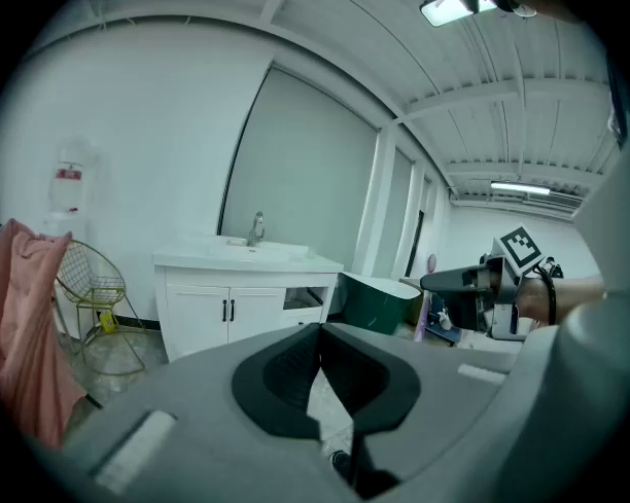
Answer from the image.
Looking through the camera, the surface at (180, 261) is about 52.2 centimetres away.
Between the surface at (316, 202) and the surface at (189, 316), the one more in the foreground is the surface at (189, 316).
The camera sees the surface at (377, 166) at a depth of 177.8 centimetres.
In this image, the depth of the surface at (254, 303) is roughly 76.0 centimetres.
